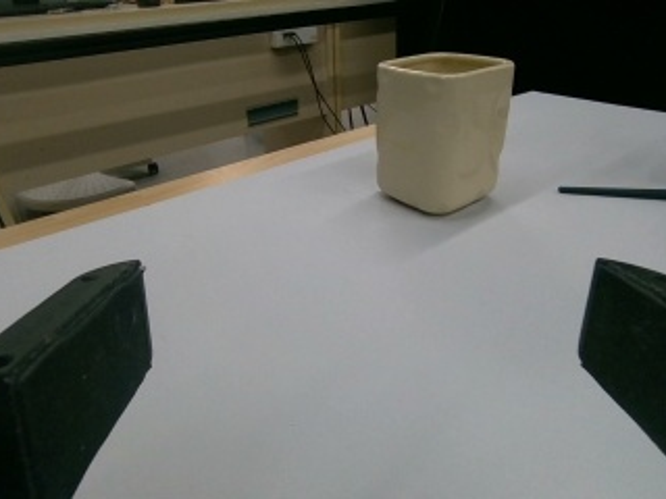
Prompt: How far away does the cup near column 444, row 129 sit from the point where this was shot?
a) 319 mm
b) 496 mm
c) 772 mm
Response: a

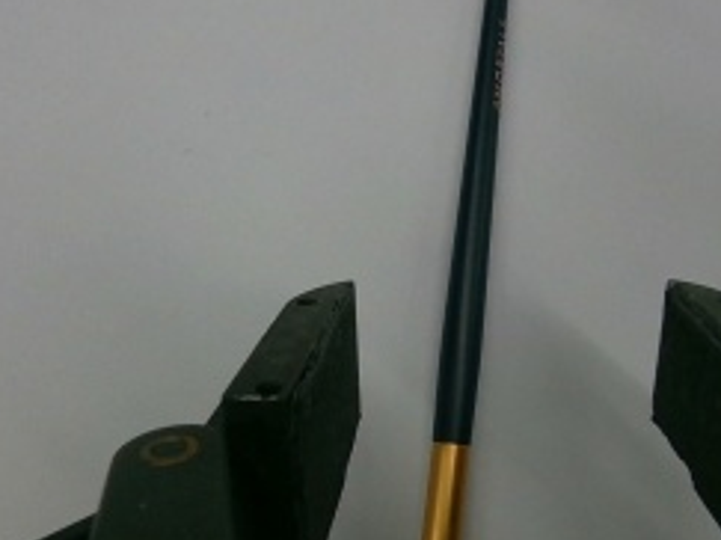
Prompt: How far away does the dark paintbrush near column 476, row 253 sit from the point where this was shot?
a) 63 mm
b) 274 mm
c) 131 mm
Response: c

